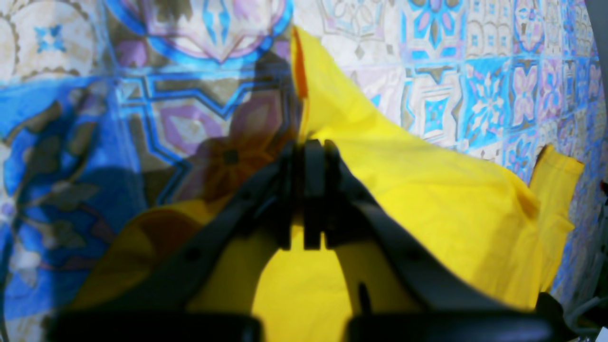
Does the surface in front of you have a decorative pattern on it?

Yes, it does.

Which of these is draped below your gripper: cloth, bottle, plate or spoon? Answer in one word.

Cloth

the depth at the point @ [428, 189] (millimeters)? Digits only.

225

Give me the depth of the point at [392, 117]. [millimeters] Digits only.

196

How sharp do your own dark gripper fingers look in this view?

They look blurry and out of focus.

